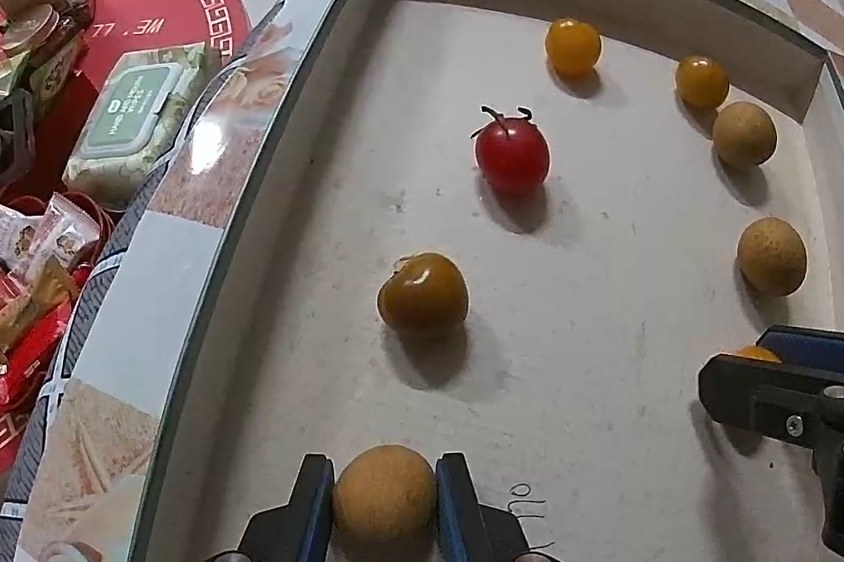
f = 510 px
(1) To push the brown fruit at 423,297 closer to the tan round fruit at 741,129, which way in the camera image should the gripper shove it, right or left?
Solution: Right
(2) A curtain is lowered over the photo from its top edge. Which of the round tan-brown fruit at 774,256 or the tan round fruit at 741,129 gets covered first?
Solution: The tan round fruit
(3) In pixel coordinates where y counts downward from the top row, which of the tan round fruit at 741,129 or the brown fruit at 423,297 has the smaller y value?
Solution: The tan round fruit
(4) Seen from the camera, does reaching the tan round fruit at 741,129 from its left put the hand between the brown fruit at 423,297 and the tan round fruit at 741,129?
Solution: Yes
